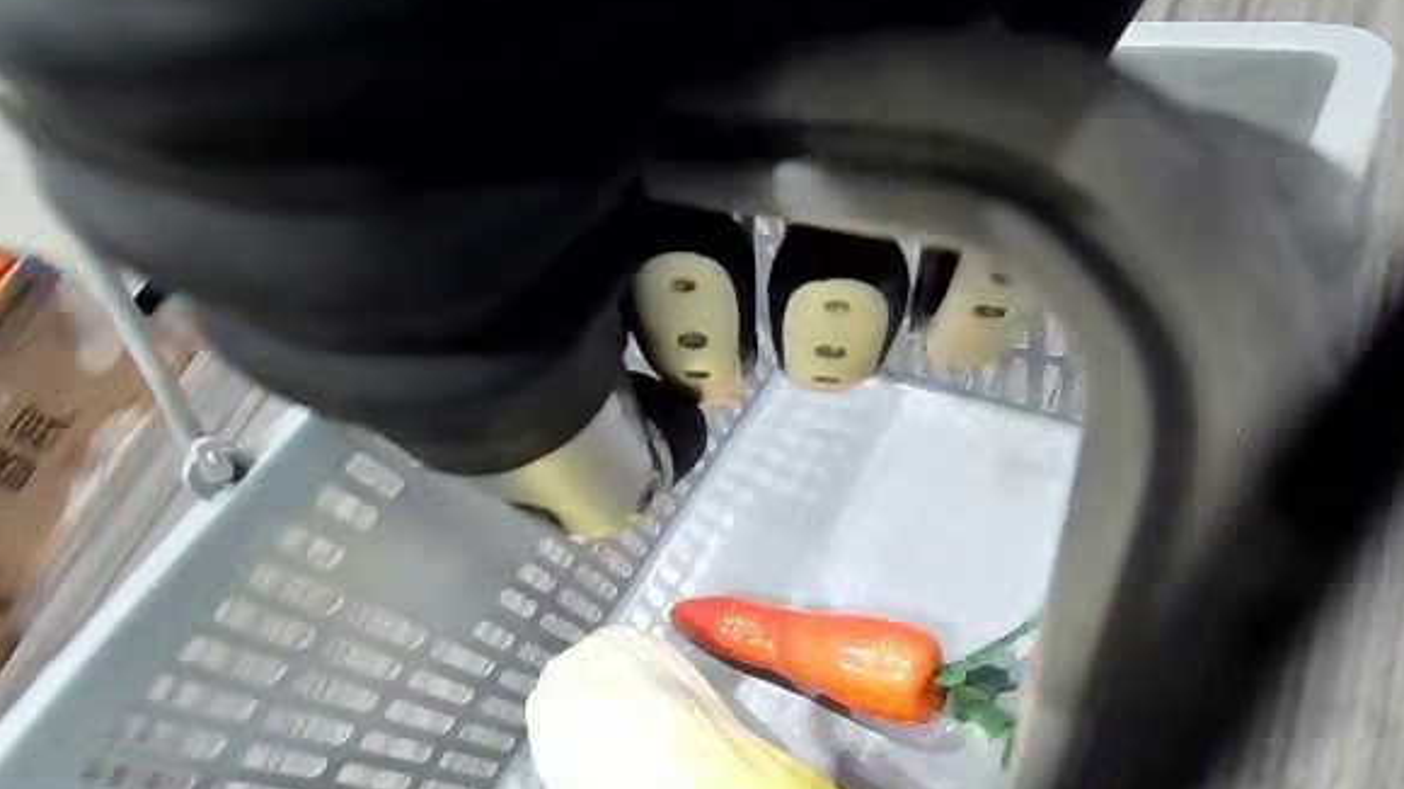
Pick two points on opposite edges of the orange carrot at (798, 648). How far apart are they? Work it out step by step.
True size ≈ 12.2 cm
Edge pixels: (675, 620), (939, 681)
Size in the image = √((939 − 675)² + (681 − 620)²) = 271 px
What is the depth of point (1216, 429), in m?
0.061
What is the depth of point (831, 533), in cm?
36.9
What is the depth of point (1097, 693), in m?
0.068
